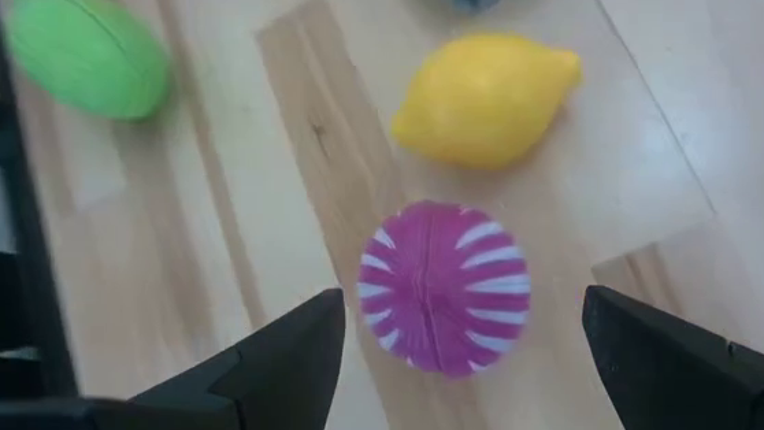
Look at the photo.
Estimate depth: the spiky purple fruit.
(A) 18.7 cm
(B) 5.4 cm
(C) 8.1 cm
(D) 12.4 cm
D
need width of the yellow lemon
(A) 2.8 cm
(B) 4.5 cm
B
i need the depth for the yellow lemon
(A) 13.1 cm
(B) 19.1 cm
(C) 27.7 cm
(D) 40.4 cm
A
